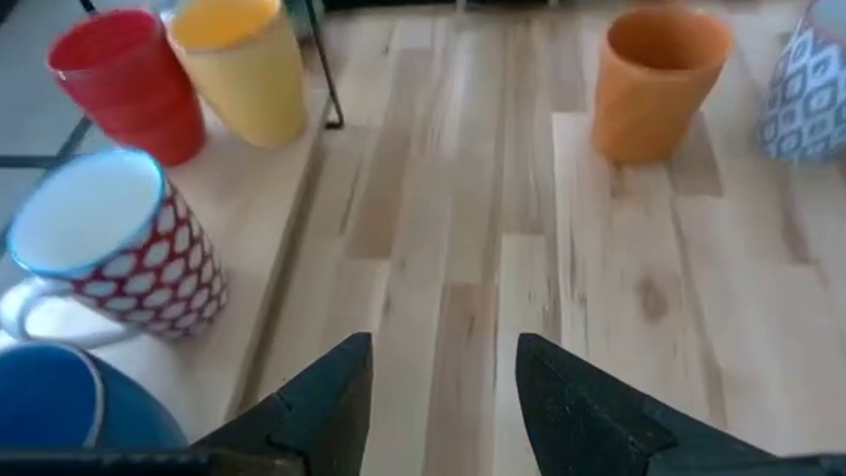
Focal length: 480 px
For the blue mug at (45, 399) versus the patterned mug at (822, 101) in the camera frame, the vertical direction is down.
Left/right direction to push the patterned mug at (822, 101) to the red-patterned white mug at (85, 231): left.
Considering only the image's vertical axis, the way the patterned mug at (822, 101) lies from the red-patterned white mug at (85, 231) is up.
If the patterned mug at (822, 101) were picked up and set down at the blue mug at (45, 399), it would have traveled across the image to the left.
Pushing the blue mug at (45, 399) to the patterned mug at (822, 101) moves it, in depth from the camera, farther
